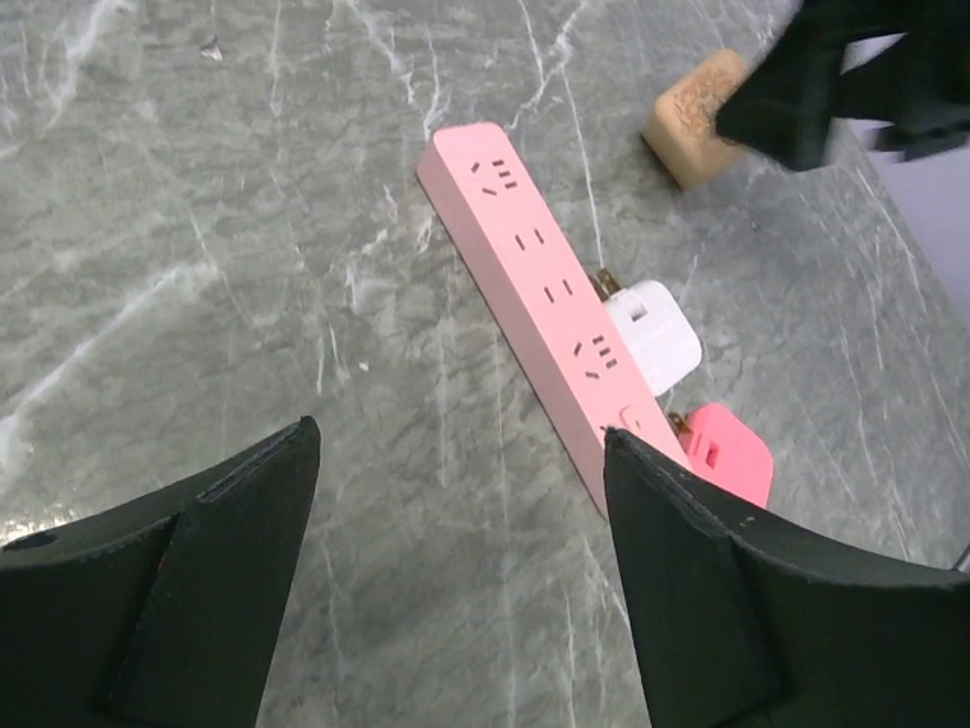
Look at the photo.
1. Poking the plug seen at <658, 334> so it moves toward the image's vertical centre line: right or left side?
right
2. If the plug were pushed sideways toward the image's nearest edge, would it go left or right?
right
3. Which direction in the picture, right or left, would the power strip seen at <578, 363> travel if it were pushed directly away from the gripper?
right
4. Suppose the power strip was the goal and the gripper had been traveling to the left as the camera sees it. Has it stopped short or overshot?
overshot
5. If the photo were rotated 90 degrees clockwise, which would be further left: the power strip or the tan cube seen at <678, 132>?
the power strip
